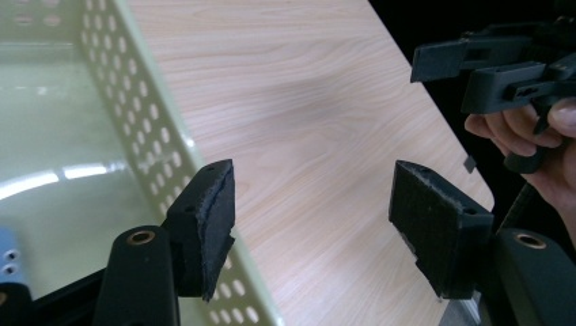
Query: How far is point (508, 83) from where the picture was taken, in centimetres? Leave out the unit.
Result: 15.8
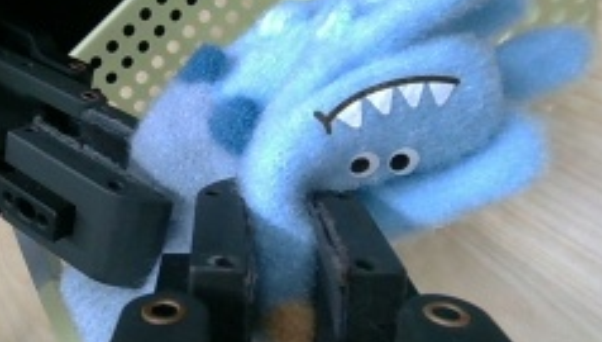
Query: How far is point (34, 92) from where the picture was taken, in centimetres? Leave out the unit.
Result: 15.0
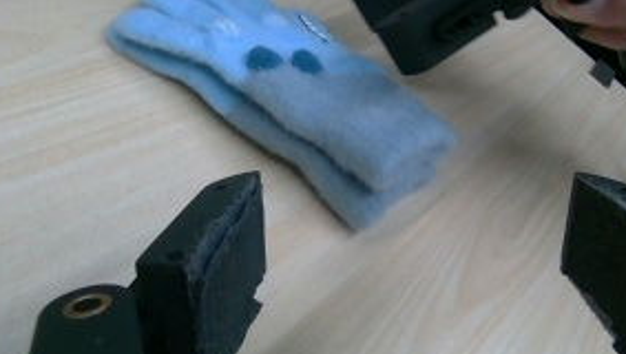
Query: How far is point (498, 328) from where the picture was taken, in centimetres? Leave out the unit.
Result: 17.5
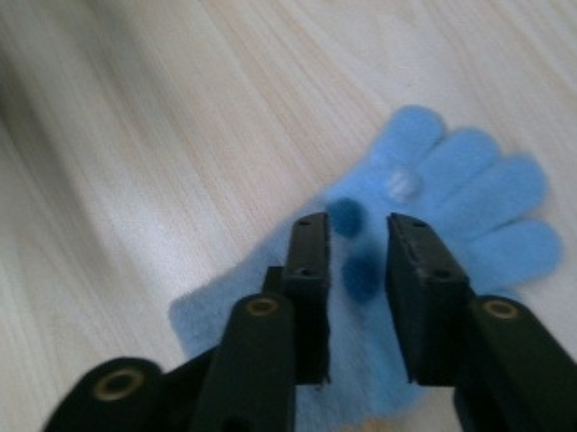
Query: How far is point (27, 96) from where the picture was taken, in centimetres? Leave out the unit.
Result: 18.7
